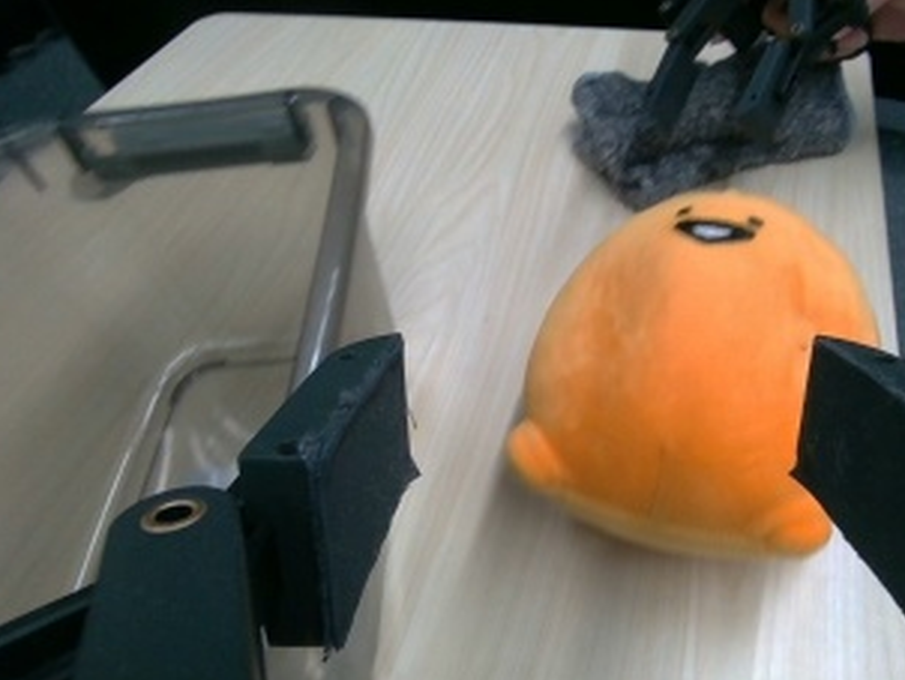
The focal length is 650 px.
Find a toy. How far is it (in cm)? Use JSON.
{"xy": [693, 372], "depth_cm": 20.3}
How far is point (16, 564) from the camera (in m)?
0.237
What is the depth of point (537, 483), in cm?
22.5
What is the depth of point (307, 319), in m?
0.178
